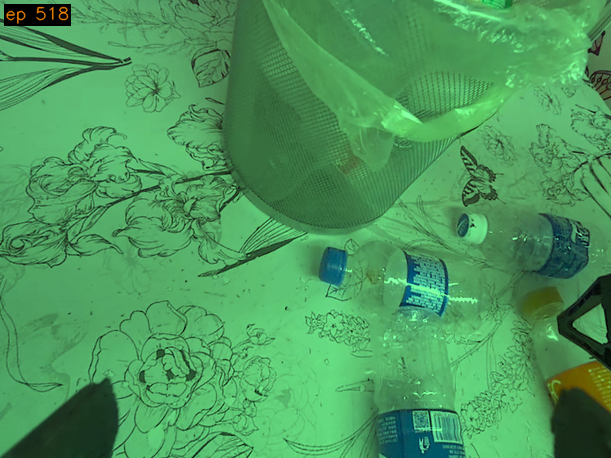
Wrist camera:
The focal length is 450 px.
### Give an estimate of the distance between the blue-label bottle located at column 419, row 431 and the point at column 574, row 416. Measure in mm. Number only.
280

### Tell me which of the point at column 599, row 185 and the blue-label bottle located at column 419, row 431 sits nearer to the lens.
blue-label bottle located at column 419, row 431

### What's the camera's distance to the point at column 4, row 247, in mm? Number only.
386

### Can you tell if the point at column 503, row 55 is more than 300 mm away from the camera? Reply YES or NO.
NO

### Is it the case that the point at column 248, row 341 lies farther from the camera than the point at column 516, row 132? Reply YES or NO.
NO

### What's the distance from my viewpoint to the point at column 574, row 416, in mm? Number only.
94

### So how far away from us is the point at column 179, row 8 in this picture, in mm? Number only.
555

